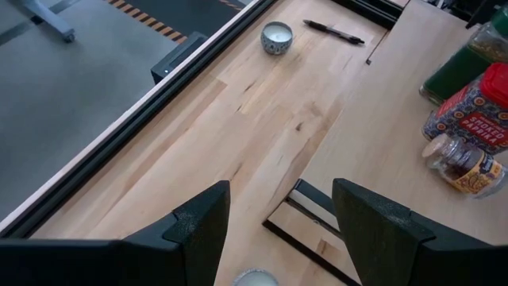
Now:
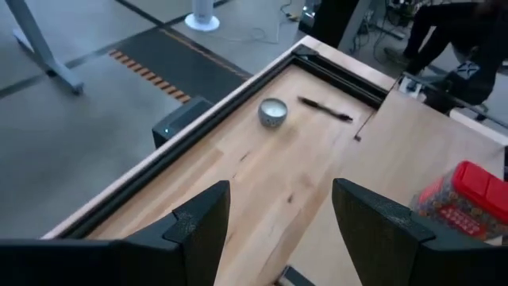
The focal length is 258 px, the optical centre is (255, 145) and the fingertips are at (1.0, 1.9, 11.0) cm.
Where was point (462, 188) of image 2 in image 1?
[491, 92]
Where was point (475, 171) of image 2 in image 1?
[506, 71]
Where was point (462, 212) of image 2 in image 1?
[487, 119]
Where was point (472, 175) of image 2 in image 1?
[503, 76]
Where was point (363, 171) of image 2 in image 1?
[374, 96]
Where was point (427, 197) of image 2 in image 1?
[448, 109]
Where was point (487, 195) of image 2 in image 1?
out of view
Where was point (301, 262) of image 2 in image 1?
[311, 177]
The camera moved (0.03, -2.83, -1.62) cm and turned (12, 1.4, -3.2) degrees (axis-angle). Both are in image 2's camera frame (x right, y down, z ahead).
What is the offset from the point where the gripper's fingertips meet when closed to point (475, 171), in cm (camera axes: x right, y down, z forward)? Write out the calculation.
Match in image 1: (506, 71)
Lens distortion: small
Without the rotation = (506, 71) rotated by (-12, -1.4, 3.2) degrees = (489, 141)
Disparity in y = 141 - 171 = -30 px
Pixels from centre = 141 - 145 = -4 px
Depth = (focal length * move down - pixels from centre * move ahead) / disparity = (258 * (-2.83) - (-4) * (-1.62)) / (-30) = (-730.14 - 6.48) / (-30) = -736.62 / (-30) = 24.6 cm
Right of the camera: about 21.3 cm
Down from the camera: about 2.5 cm
Offset = (right, down, depth) - fingertips = (21.3, 2.5, 24.6) - (1.0, 1.9, 11.0) = (20.3, 0.6, 13.6) cm
Would closing now pinch that exact spot? no
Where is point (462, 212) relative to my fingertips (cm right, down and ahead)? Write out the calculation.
Match in image 1: (487, 119)
Lens distortion: small
Without the rotation = (487, 119) rotated by (-12, -1.4, 3.2) degrees = (477, 186)
Disparity in y = 186 - 212 = -26 px
Pixels from centre = 186 - 145 = 41 px
Depth = (focal length * move down - pixels from centre * move ahead) / disparity = (258 * (-2.83) - 41 * (-1.62)) / (-26) = (-730.14 - (-66.42)) / (-26) = -663.72 / (-26) = 25.5 cm
Right of the camera: about 20.8 cm
Down from the camera: about 6.7 cm
Offset = (right, down, depth) - fingertips = (20.8, 6.7, 25.5) - (1.0, 1.9, 11.0) = (19.8, 4.8, 14.5) cm
Would closing now pinch that exact spot? no
